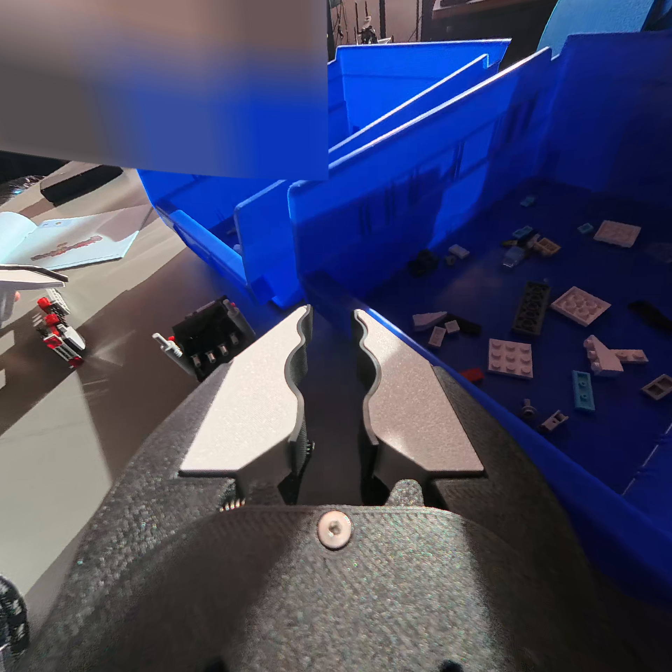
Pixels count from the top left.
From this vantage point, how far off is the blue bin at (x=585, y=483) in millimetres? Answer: Looking through the camera, the blue bin at (x=585, y=483) is about 98 mm away.
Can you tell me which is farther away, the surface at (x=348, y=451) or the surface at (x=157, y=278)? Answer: Of the surface at (x=348, y=451) and the surface at (x=157, y=278), the camera is farther from the surface at (x=157, y=278).
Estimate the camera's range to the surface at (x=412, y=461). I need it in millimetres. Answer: The distance from the camera to the surface at (x=412, y=461) is 66 mm.
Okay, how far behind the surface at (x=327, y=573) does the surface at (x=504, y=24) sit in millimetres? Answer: The depth gap between the surface at (x=327, y=573) and the farther surface at (x=504, y=24) is 1278 mm.
